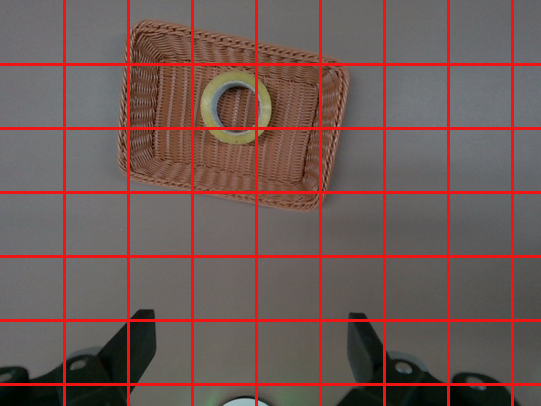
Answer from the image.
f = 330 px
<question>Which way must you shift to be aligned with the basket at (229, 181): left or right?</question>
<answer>left</answer>
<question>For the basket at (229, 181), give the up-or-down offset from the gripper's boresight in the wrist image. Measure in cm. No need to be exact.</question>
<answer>up: 7 cm</answer>
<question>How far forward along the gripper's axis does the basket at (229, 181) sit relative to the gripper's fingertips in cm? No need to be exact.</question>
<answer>41 cm</answer>
